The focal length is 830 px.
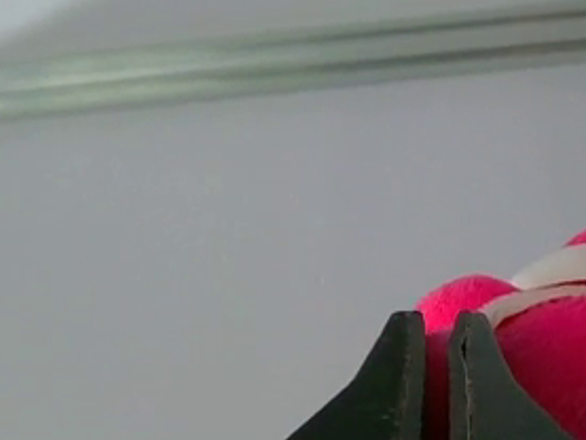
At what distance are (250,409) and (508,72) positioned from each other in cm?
28.6

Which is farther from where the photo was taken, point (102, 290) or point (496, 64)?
point (496, 64)

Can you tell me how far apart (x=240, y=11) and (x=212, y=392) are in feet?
0.861

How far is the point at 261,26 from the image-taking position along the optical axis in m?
0.583

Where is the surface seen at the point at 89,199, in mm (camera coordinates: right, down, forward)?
(-129, -13, 564)

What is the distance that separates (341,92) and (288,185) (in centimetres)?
8.8

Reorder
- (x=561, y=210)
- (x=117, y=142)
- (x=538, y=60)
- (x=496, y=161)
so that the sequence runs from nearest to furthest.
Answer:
(x=561, y=210), (x=496, y=161), (x=538, y=60), (x=117, y=142)

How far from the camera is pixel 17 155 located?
1.987 feet

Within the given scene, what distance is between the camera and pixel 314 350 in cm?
45.3

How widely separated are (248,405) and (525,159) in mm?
223

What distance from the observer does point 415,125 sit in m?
0.543

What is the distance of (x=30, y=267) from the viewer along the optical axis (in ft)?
1.762

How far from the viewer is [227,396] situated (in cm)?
44.7

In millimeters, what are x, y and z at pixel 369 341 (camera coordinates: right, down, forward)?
(42, 66, 448)

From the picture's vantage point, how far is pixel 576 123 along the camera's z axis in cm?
51.1

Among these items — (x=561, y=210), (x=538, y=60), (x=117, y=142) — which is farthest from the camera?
(x=117, y=142)

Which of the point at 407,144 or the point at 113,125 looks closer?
the point at 407,144

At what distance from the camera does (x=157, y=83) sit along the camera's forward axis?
0.603m

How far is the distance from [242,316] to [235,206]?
0.084m

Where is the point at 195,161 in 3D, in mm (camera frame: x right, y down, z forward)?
(-62, -38, 567)

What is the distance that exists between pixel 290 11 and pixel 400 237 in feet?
0.608

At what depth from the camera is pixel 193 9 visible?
1.893 feet

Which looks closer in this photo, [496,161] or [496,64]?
[496,161]
